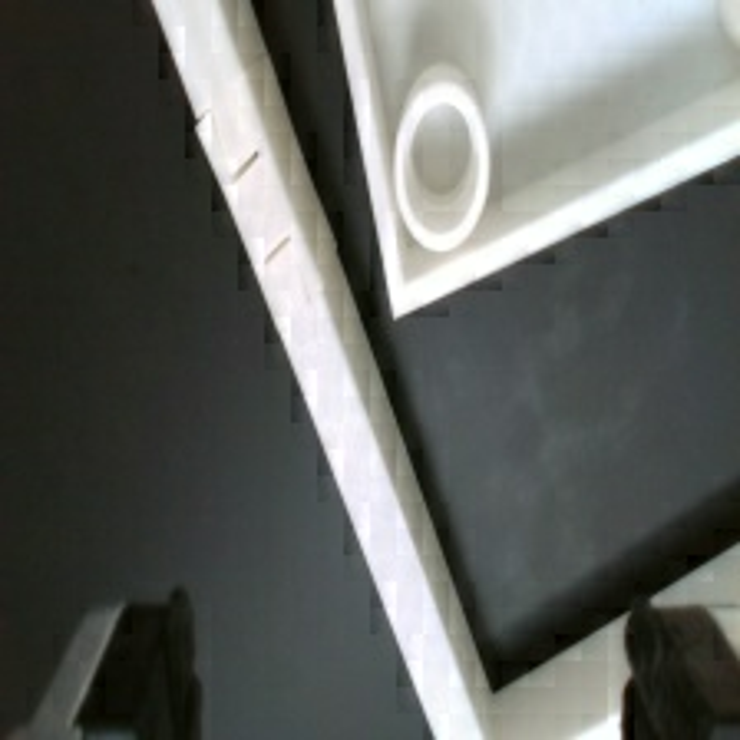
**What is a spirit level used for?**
It is used to check whether a surface is perfectly horizontal or vertical.

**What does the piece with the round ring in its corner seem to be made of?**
It looks like smooth white plastic.

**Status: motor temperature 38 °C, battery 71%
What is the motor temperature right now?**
The motor temperature is 38 °C.

**Check: the spot at (x=592, y=67) nearer than 32 centimeters to camera? True or false?**
True

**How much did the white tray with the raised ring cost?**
I can't tell its price from a photo.

**Does the spot at (x=332, y=632) appear deeper in the image than the spot at (x=662, y=404)? True or false?**
True

**Depth of the spot at (x=444, y=71) from the viewer? Reply in plain English.**
About 18.4 centimeters from the camera.

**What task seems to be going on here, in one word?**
Assembly

**How far from the camera would you say the white strip @ (x=332, y=381) is? Reply in plain English.**
About 20.2 centimeters.

